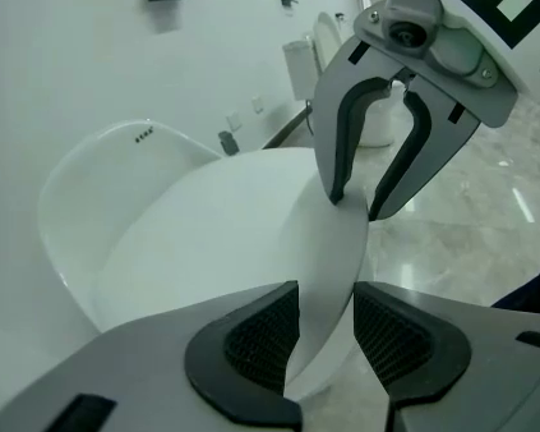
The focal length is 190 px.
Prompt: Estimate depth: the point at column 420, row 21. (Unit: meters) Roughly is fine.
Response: approximately 0.04m

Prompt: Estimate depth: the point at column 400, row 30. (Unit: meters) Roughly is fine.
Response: approximately 0.05m

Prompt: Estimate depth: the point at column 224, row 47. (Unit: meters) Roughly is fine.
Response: approximately 0.80m

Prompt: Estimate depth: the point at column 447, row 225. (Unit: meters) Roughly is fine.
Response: approximately 0.56m

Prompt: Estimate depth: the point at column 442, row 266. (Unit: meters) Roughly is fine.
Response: approximately 0.49m

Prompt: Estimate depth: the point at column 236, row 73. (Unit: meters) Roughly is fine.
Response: approximately 0.92m

